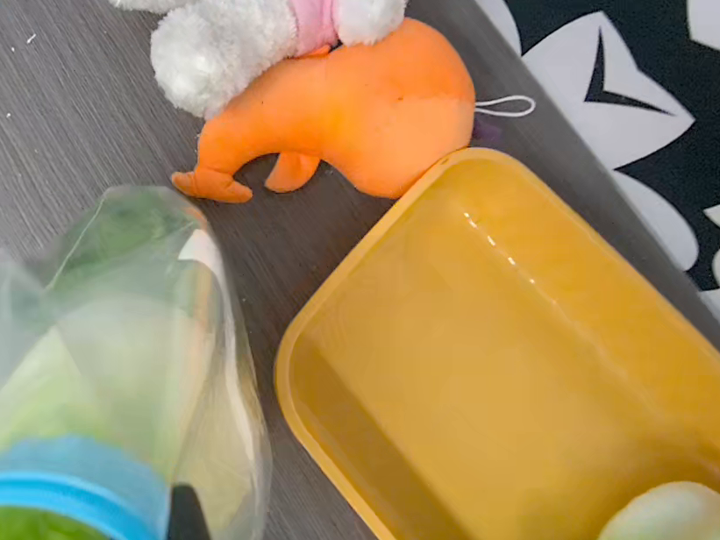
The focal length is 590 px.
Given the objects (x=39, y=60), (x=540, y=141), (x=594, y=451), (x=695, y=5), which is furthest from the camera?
(x=540, y=141)

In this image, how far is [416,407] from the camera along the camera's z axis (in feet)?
1.579

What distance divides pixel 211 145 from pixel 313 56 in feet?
0.316

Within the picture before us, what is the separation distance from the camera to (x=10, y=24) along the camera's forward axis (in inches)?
16.17

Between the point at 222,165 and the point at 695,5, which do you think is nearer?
the point at 222,165

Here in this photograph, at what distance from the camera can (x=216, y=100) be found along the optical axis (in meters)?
0.354

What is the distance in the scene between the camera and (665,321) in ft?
1.616

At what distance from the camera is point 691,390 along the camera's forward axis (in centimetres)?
52.1

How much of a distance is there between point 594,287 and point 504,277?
5.7 cm

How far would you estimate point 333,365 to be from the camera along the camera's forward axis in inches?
18.22

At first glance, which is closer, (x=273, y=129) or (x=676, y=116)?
(x=273, y=129)

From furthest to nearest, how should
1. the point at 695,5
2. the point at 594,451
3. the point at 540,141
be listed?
the point at 540,141 > the point at 594,451 > the point at 695,5

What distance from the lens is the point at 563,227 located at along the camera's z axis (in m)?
0.481

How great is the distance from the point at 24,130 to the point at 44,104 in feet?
0.084

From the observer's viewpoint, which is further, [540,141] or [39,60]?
[540,141]

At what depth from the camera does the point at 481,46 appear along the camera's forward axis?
561 millimetres

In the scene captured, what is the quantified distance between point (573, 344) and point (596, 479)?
0.088 meters

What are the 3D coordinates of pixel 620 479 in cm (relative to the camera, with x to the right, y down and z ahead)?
(17.2, 13.4, 52.7)

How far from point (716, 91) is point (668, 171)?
0.252ft

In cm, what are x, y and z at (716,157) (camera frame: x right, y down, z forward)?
(25.3, -8.5, 53.8)

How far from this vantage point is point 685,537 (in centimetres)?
46.5

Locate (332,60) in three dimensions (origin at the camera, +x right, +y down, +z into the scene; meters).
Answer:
(-0.020, -0.140, 0.423)

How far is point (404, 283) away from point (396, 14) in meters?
0.190
